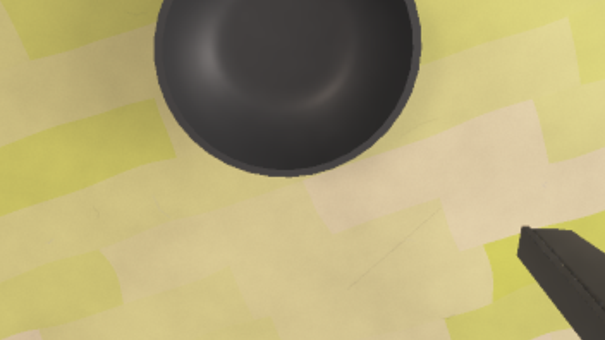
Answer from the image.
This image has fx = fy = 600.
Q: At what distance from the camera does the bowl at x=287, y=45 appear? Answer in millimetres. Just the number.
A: 231
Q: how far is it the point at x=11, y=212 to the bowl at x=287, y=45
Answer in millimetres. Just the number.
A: 139
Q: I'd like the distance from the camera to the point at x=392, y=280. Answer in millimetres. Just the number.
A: 281
